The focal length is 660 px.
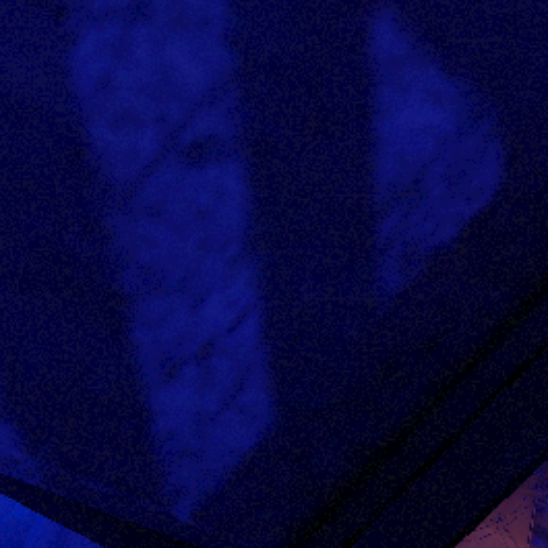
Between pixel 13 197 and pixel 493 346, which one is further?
pixel 493 346

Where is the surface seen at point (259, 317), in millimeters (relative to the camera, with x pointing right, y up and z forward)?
(-13, -48, 806)

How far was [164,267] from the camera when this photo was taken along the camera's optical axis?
2.48ft

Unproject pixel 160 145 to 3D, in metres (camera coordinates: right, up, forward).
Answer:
(-0.11, 0.13, 0.68)

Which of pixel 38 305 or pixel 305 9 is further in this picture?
pixel 38 305

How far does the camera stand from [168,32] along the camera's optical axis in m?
0.63

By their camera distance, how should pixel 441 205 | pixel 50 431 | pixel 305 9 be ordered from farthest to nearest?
pixel 50 431 → pixel 441 205 → pixel 305 9

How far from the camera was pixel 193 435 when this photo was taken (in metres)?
0.88

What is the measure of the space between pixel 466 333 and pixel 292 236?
0.28 meters

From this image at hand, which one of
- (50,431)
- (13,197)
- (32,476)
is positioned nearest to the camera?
(13,197)

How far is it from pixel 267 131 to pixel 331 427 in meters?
0.42

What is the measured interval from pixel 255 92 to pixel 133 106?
12 cm

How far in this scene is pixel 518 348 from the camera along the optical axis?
32.5 inches

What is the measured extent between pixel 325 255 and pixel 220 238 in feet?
0.41

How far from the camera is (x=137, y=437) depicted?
2.87 ft

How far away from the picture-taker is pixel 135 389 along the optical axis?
837 mm

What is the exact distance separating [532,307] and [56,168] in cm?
59

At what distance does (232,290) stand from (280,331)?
0.08m

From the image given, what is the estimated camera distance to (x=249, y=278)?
78 centimetres

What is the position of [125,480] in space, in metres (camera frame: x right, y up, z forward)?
(-0.18, -0.26, 0.91)

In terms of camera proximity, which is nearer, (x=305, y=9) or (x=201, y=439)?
(x=305, y=9)

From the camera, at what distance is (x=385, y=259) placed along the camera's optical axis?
0.78m

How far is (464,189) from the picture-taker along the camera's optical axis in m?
0.75
